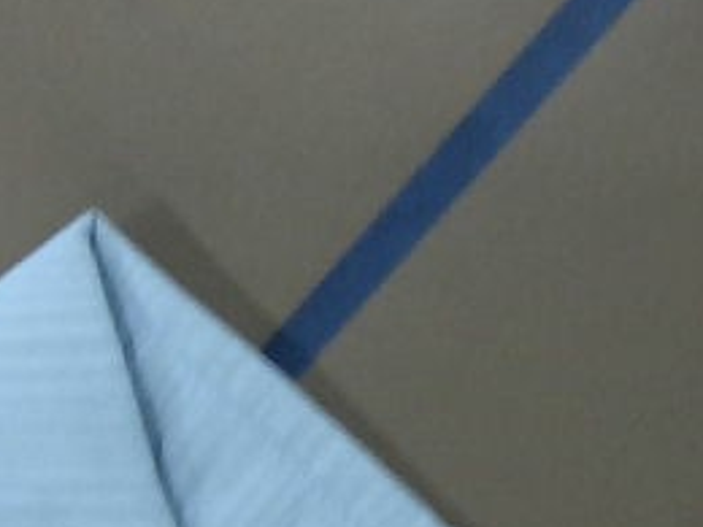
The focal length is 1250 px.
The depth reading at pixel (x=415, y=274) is 9 inches.
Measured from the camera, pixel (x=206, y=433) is 10 inches away.
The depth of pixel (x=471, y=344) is 9 inches.
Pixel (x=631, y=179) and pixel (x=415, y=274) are 2 inches apart.
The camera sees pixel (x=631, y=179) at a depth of 9 inches.
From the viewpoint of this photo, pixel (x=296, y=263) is 10 inches away.
